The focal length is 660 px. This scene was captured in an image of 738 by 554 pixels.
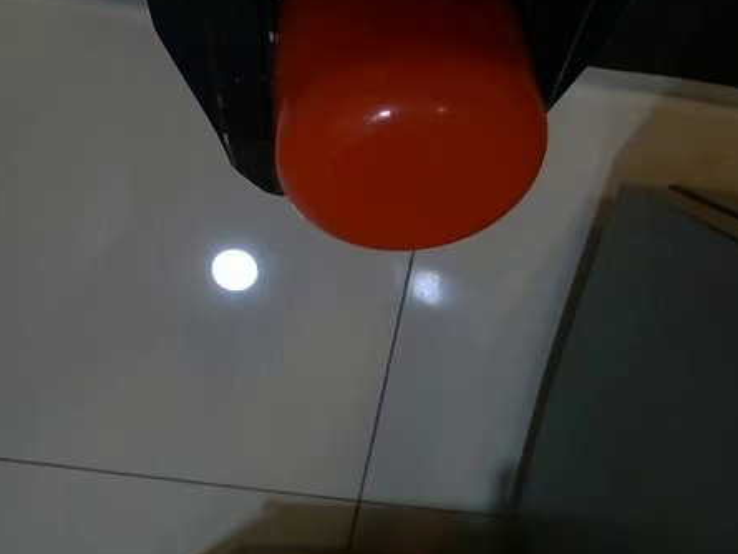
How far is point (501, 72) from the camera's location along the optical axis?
0.063 metres

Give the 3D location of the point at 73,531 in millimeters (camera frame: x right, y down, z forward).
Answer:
(-379, 328, 821)

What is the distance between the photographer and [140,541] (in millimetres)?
841

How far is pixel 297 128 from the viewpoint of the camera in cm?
6.4

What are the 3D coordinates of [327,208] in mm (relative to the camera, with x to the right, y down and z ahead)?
(-5, -7, 70)

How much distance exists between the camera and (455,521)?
2.931 ft

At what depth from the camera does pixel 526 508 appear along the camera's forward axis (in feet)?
2.782

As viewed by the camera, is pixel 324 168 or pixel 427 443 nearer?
pixel 324 168

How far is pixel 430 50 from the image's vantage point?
0.062 m

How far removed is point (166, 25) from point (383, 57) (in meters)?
0.023

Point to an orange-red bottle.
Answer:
(412, 78)

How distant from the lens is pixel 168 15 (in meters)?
0.063

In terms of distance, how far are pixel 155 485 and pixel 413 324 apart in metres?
0.377

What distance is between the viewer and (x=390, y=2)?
6.4cm

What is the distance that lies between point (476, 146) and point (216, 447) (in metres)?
0.805

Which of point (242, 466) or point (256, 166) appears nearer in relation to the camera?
point (256, 166)

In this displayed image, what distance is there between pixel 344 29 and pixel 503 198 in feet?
0.080

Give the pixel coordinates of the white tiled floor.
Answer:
[30,211]
